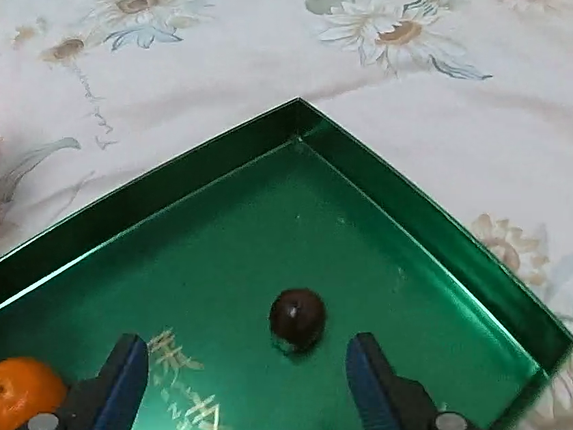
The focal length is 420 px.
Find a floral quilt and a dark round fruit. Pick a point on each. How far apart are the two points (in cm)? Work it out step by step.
Floral quilt: pixel (396, 12), depth: about 34.6 cm
Dark round fruit: pixel (297, 316), depth: about 18.2 cm
Gap in the image plane: about 27.5 cm
Depth gap = 34.6 - 18.2 = 16.4 cm
Straight-line distance = sqrt(gap in the image plane^2 + depth gap^2) = sqrt(27.5^2 + 16.4^2) = 32.0 cm
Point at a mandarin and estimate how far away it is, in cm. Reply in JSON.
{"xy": [20, 394], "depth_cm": 15.7}
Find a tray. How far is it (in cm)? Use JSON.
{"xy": [430, 210], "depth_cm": 20.4}
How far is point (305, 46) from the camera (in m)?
0.329
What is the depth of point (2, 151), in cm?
30.6
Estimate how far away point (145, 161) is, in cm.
27.2
